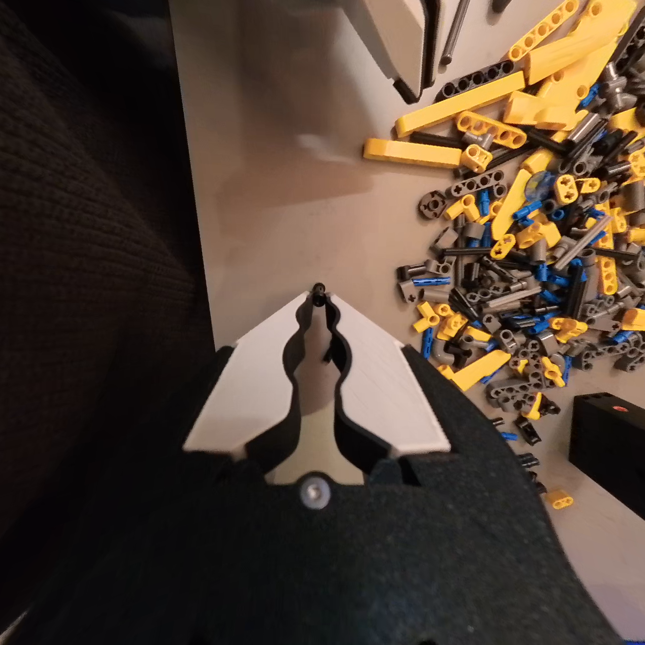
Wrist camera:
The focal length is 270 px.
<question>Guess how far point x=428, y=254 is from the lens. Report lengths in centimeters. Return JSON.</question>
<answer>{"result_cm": 17.2}</answer>
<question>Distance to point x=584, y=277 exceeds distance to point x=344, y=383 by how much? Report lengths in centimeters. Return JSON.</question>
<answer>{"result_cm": 8.3}</answer>
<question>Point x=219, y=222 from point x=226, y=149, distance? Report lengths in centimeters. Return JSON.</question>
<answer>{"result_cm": 4.0}</answer>
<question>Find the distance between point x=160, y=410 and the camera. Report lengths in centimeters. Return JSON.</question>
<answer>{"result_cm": 7.3}</answer>
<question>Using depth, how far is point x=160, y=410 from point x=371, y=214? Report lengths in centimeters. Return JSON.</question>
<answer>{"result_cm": 14.9}</answer>
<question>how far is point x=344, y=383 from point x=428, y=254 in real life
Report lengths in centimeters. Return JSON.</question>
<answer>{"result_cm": 12.5}</answer>
